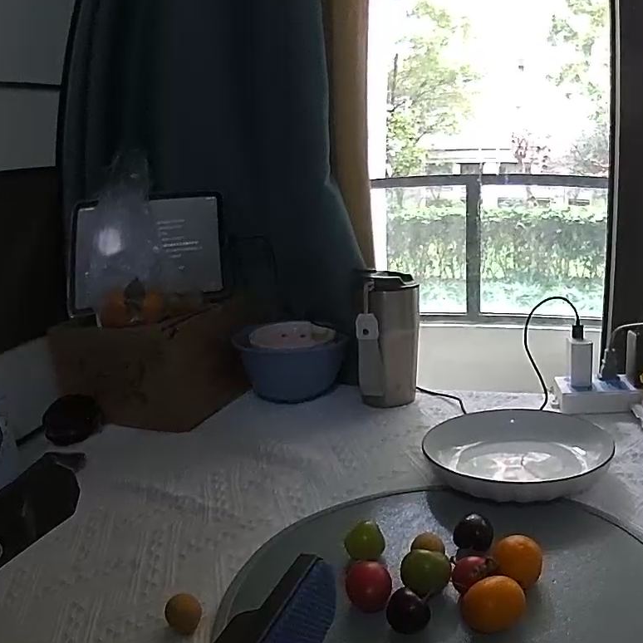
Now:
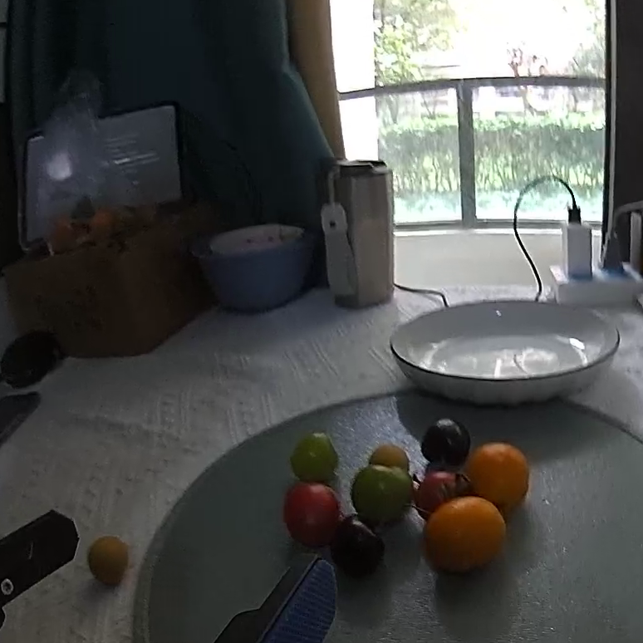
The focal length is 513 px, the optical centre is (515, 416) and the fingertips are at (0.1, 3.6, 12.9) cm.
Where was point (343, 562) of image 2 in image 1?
[396, 623]
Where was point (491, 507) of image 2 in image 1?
[514, 584]
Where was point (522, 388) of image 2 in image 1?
[533, 490]
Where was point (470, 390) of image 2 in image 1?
[490, 490]
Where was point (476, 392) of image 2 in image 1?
[495, 492]
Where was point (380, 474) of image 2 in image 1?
[425, 556]
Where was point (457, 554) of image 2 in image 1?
[489, 619]
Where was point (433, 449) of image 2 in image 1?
[463, 538]
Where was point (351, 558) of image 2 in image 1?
[403, 620]
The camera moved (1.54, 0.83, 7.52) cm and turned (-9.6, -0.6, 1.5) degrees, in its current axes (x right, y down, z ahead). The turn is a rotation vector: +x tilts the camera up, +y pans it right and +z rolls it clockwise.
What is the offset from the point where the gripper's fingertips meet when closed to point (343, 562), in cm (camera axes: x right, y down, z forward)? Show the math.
Match in image 1: (396, 623)
Lens distortion: large, but it has little effect on this depth
Corrected for the turn = (396, 623) rotated by (9.6, 0.6, -1.5) degrees = (412, 531)
Shift in x = 412 - 343 = 69 px
Pixels from centre = 412 - 515 = -103 px
Depth = (focal length × move right - pixels from centre × move ahead) / shift = (513 × 1.54 - (-103) × 7.52) / 69 = (790.02 - (-774.56)) / 69 = 1564.58 / 69 = 22.7 cm
Right of the camera ≈ -8.1 cm
Down from the camera ≈ 6.9 cm
From the fingertips = (right, down, depth) - fingertips = (-8.1, 6.9, 22.7) - (0.1, 3.6, 12.9) = (-8.2, 3.3, 9.8) cm
Between the fingers? no
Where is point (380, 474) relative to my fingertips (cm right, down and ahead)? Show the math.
Match in image 1: (425, 556)
Lens distortion: small
Corrected for the turn = (425, 556) rotated by (9.6, 0.6, -1.5) degrees = (436, 469)
Shift in x = 436 - 380 = 56 px
Pixels from centre = 436 - 515 = -79 px
Depth = (focal length × move right - pixels from centre × move ahead) / shift = (513 × 1.54 - (-79) × 7.52) / 56 = (790.02 - (-594.08)) / 56 = 1384.1 / 56 = 24.7 cm
Right of the camera ≈ -6.6 cm
Down from the camera ≈ 2.9 cm
From the fingertips = (right, down, depth) - fingertips = (-6.6, 2.9, 24.7) - (0.1, 3.6, 12.9) = (-6.7, -0.7, 11.8) cm
Between the fingers? no
